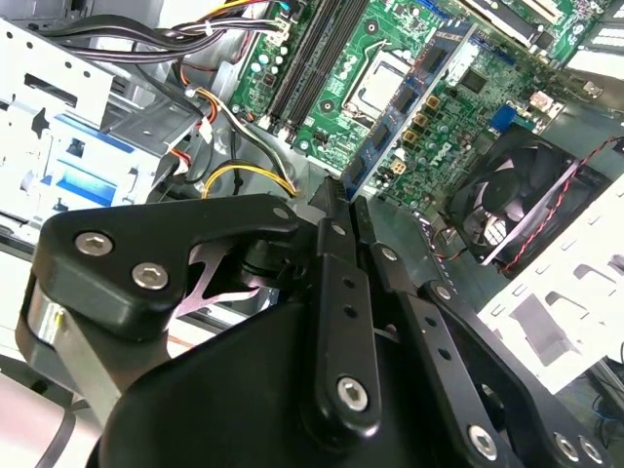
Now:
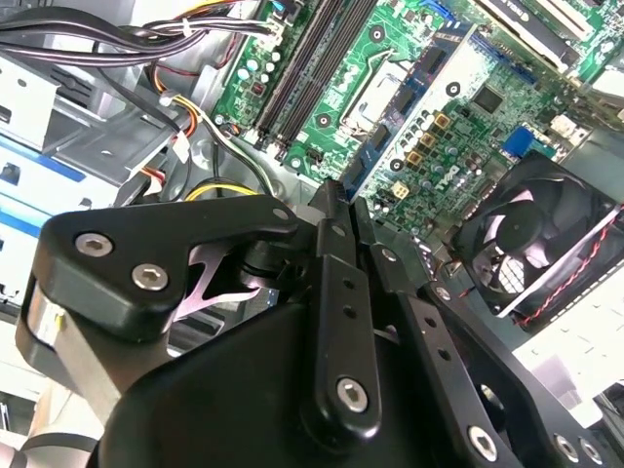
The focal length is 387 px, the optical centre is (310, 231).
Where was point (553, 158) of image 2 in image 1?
[534, 130]
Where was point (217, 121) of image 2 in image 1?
[234, 110]
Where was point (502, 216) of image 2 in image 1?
[487, 182]
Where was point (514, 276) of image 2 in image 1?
[497, 232]
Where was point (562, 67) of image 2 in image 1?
[531, 48]
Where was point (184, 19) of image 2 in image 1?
[206, 21]
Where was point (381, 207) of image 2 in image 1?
[382, 182]
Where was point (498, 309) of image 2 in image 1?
[482, 258]
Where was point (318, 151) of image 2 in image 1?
[323, 134]
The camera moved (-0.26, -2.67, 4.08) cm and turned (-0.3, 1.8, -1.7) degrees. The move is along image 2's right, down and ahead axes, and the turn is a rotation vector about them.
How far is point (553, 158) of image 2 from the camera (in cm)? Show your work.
Same point in image 1: (534, 130)
Lens distortion: small
Without the rotation = (534, 130) rotated by (0.3, -1.8, 1.7) degrees = (521, 136)
Disparity in x = 521 - 553 = -32 px
Pixels from centre = 521 - 310 = 211 px
Depth = (focal length * move right - pixels from centre * move ahead) / disparity = (387 * (-0.26) - 211 * 4.08) / (-32) = (-100.62 - 860.88) / (-32) = -961.5 / (-32) = 30.0 cm
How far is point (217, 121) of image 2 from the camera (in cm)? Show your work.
Same point in image 1: (234, 110)
Lens distortion: small
Without the rotation = (234, 110) rotated by (0.3, -1.8, 1.7) degrees = (225, 105)
Disparity in y = 105 - 121 = -16 px
Pixels from centre = 105 - 231 = -126 px
Depth = (focal length * move down - pixels from centre * move ahead) / disparity = (387 * (-2.67) - (-126) * 4.08) / (-16) = (-1033.29 - (-514.08)) / (-16) = -519.21 / (-16) = 32.5 cm
